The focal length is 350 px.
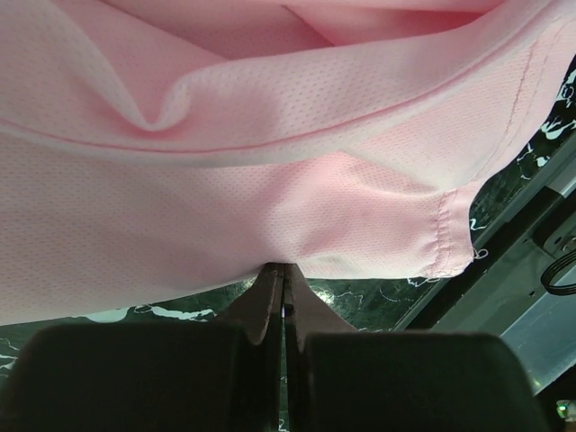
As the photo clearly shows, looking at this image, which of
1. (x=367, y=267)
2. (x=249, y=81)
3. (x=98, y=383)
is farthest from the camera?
(x=367, y=267)

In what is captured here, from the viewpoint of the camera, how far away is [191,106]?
90 millimetres

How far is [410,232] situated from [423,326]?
0.133 metres

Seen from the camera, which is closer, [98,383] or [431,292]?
[98,383]

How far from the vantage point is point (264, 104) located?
9.0 cm

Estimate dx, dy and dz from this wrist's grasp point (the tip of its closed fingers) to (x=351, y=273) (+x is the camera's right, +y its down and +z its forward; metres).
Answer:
(0.029, 0.005, 0.006)

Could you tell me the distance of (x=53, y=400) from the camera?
30 mm

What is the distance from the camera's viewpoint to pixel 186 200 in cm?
11.3

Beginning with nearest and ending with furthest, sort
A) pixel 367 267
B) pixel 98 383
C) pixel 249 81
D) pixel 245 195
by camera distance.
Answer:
1. pixel 98 383
2. pixel 249 81
3. pixel 245 195
4. pixel 367 267

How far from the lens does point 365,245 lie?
14.6cm

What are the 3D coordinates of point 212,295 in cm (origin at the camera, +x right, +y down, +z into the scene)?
(-3.2, 3.2, 14.9)

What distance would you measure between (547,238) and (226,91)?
0.246 meters

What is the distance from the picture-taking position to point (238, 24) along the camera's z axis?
0.314ft

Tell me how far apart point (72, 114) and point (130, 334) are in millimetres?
69

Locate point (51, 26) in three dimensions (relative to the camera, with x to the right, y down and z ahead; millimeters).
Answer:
(-50, -41, 73)

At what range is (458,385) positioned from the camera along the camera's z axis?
32mm

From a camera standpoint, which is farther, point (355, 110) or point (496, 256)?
point (496, 256)

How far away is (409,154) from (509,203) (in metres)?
0.127

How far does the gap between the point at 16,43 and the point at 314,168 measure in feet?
0.277

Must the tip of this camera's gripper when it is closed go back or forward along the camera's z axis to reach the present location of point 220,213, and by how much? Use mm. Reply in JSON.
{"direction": "back", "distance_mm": 31}

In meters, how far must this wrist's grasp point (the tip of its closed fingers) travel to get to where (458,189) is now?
0.086

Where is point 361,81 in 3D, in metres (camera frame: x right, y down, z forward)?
(0.019, -0.037, 0.093)

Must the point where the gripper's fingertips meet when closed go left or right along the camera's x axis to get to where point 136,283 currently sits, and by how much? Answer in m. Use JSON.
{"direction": "left", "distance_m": 0.050}

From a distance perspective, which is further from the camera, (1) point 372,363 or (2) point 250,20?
(2) point 250,20

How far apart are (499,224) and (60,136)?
23.4 cm

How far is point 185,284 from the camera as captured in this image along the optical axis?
129 mm

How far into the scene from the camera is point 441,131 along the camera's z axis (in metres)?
0.121
